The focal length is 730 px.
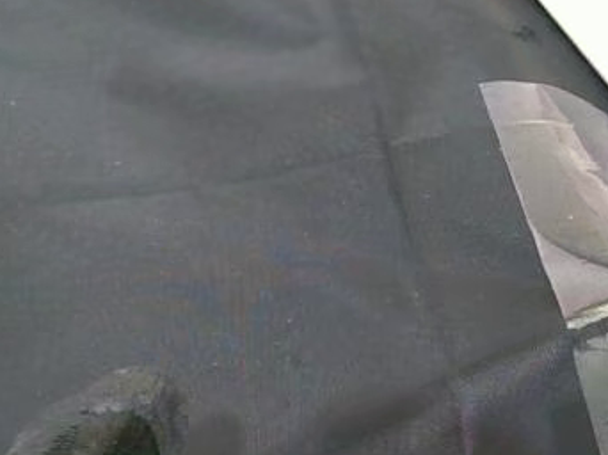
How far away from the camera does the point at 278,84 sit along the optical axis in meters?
0.235

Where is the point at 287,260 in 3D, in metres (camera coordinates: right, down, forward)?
(-0.004, 0.009, 0.193)

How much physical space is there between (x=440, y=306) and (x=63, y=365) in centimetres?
9.1

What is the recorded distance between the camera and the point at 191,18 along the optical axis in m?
0.252

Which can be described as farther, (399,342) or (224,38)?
(224,38)

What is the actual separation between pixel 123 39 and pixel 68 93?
28mm

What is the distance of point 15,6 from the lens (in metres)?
0.252

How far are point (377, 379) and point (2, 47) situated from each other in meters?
0.161

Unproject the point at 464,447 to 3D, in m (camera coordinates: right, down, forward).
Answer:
(0.036, 0.050, 0.156)

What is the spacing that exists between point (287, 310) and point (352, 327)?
17mm

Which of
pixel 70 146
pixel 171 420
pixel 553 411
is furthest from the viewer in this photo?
pixel 70 146

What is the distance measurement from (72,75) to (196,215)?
6.8cm

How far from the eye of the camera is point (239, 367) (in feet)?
0.561

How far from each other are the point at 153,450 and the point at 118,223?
0.387ft

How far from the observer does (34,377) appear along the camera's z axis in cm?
16.7

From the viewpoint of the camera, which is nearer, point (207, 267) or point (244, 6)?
point (207, 267)

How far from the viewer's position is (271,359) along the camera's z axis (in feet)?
0.566

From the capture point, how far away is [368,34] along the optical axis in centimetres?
25.0

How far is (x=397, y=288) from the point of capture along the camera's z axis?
0.185m

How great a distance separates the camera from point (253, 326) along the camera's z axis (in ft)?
0.588

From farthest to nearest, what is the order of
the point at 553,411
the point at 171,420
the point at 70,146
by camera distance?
the point at 70,146
the point at 553,411
the point at 171,420

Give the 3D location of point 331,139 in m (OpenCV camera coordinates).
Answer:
(0.009, -0.026, 0.219)

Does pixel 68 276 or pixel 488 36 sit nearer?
pixel 68 276
